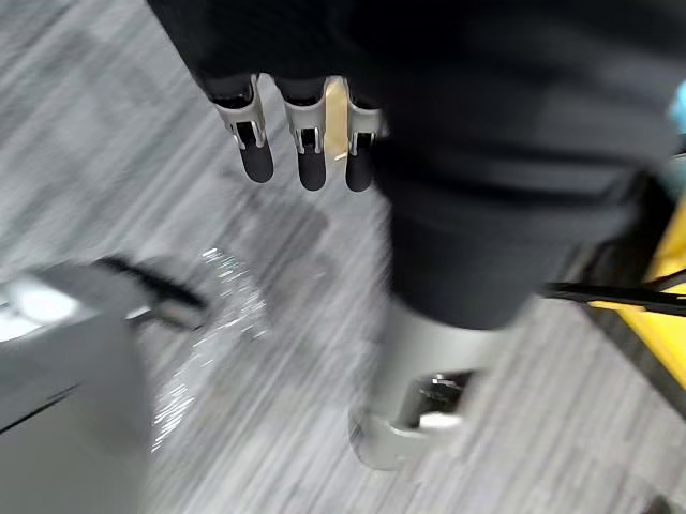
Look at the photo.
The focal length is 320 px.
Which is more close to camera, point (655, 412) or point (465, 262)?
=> point (465, 262)
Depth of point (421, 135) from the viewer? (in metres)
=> 0.073
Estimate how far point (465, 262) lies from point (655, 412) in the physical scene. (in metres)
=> 1.187
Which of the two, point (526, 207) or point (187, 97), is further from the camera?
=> point (187, 97)
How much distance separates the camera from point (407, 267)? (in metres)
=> 0.099
